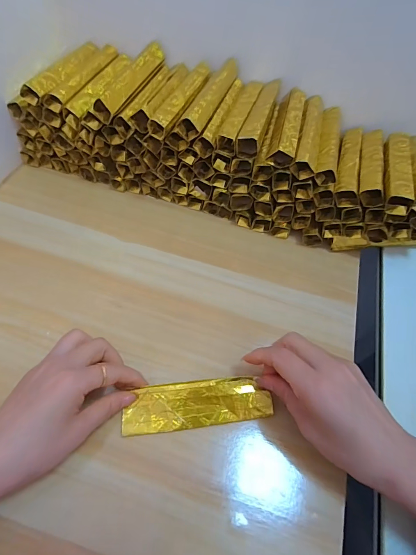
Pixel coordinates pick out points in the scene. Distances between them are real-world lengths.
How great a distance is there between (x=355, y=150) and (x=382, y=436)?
1.024 feet

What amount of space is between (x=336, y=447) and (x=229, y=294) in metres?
0.169

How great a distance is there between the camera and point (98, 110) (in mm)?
349

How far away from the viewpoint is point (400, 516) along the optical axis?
24.3 centimetres

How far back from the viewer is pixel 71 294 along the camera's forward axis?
338 mm

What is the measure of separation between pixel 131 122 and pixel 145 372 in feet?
0.859

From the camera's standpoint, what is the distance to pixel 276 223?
1.306ft

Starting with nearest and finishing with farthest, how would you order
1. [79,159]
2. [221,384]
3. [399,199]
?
[221,384], [399,199], [79,159]

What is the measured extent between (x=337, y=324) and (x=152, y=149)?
0.283 metres

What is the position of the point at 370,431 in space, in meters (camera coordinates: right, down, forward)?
(0.109, 0.104, 0.220)

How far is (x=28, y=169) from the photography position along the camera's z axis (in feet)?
1.443

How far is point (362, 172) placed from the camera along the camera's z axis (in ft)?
1.191

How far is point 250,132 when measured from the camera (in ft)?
1.095

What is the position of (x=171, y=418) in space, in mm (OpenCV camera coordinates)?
(-31, 119, 275)

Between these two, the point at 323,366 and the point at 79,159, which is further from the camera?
the point at 79,159

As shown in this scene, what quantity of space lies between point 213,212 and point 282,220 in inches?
3.50

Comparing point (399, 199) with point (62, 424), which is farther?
point (399, 199)

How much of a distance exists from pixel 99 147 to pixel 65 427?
31.4cm

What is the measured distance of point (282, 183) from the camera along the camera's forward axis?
360 mm

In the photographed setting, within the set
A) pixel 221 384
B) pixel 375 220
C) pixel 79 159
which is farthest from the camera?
pixel 79 159

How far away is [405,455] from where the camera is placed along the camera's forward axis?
220 mm

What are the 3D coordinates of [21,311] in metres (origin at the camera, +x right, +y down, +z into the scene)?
(-0.185, 0.034, 0.324)

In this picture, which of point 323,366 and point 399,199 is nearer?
point 323,366
